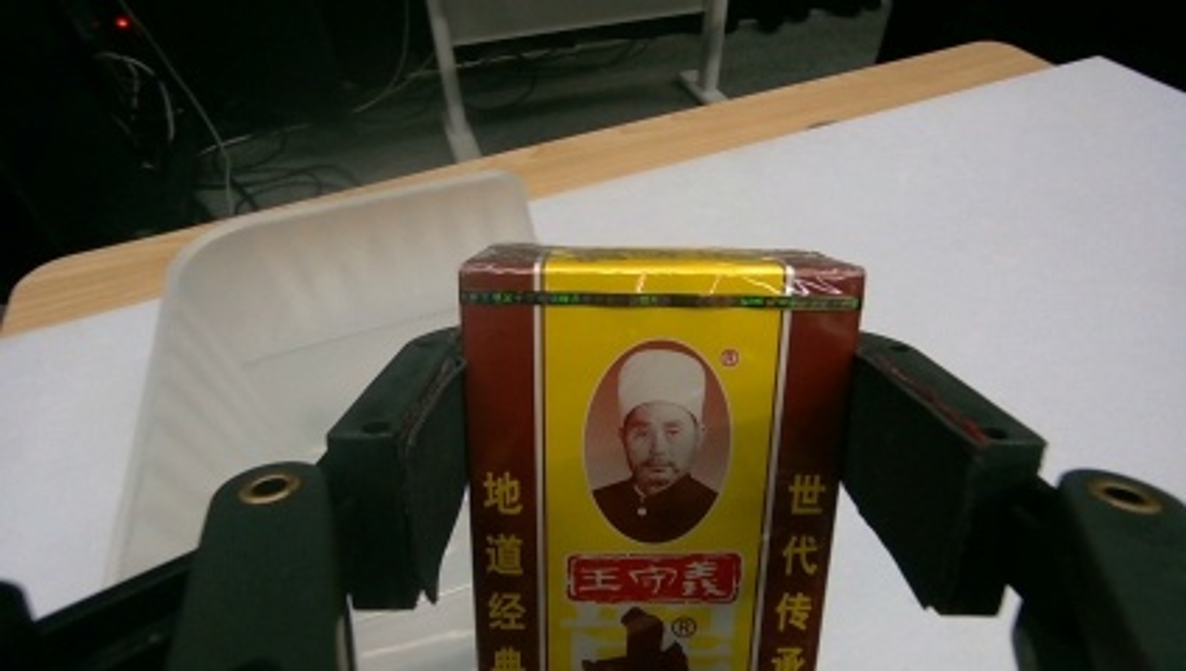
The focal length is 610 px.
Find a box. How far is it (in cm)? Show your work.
Location: (661, 356)
Opposite edges: (471, 458), (837, 458)
Size in pixels = 837 - 471 = 366 px
True size ≈ 5.5 cm
Distance = focal length · true size / size in pixels = 610 · 5.5 / 366 = 9.2 cm
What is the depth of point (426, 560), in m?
0.074
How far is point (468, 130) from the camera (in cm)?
149.0
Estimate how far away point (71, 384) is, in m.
0.283
